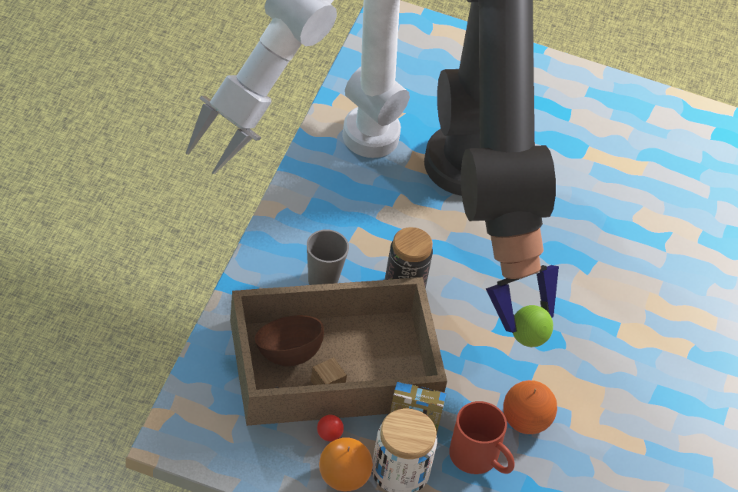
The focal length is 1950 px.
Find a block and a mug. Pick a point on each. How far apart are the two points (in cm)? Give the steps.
Block: pixel (327, 373), depth ≈ 295.1 cm
Mug: pixel (480, 439), depth ≈ 294.8 cm
Difference in the image plane ≈ 25.1 cm
Depth difference = 295.1 − 294.8 = 0.3 cm
Straight-line distance = √(difference in the image plane² + depth difference²) = √(25.1² + 0.3²) = 25.1 cm
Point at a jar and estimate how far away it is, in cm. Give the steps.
Location: (404, 451)
Edges: (375, 445), (433, 456)
Span in the image = √((433 − 375)² + (456 − 445)²) = 59 px
True span ≈ 8.6 cm
Depth = focal length × true span / span in the image = 1950 × 8.6 / 59 = 284.2 cm
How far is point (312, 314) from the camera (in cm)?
305.1
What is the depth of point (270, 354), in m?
2.943
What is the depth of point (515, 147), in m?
2.853
